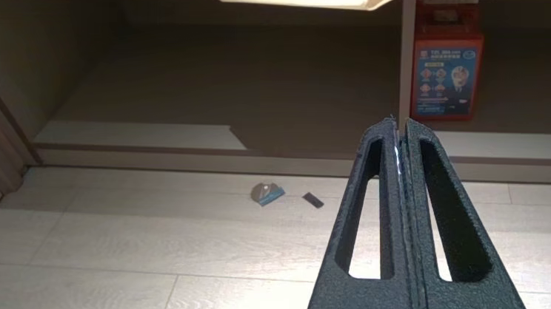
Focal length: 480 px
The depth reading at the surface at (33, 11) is 1.13 metres.
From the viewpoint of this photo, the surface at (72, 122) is 1.17 metres away.
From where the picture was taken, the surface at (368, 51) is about 1.20 metres away.
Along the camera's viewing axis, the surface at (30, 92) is 1.14 metres out.
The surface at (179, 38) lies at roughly 1.36 metres from the camera.
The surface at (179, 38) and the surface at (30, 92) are 0.40 metres apart.
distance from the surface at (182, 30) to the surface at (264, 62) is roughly 0.30 metres
